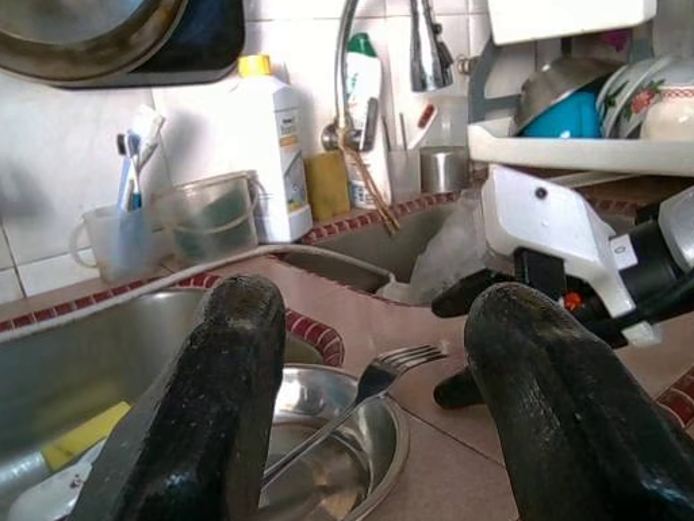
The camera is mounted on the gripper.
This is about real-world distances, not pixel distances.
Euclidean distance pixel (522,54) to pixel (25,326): 0.883 metres.
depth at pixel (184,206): 0.587 metres.
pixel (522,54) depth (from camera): 0.971 metres.
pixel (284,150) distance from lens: 0.661 metres.
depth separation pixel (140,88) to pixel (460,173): 0.249 metres.
